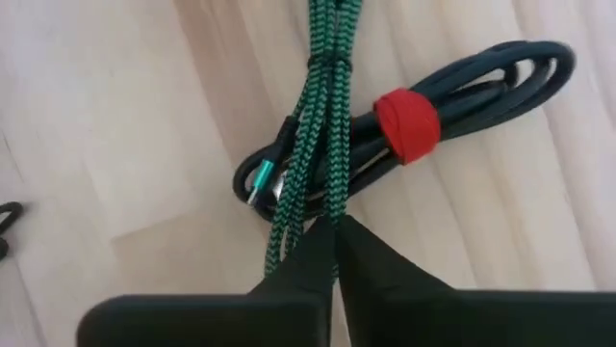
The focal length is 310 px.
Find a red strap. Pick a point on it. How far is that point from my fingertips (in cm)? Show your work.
Where the fingertips would meet: pixel (335, 228), depth ≈ 10.9 cm
Red strap: pixel (407, 116), depth ≈ 11.4 cm
Ahead = object depth − fingertip depth = 11.4 − 10.9 = 0.5 cm
Right of the fingertips ≈ 2.7 cm
Down from the fingertips ≈ -4.0 cm
Straight-line distance = √(ahead² + right² + down²) = √(0.5² + 2.7² + (-4.0)²) = 4.9 cm
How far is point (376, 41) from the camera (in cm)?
13.9
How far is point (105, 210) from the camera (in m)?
0.14
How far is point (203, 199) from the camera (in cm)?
14.2
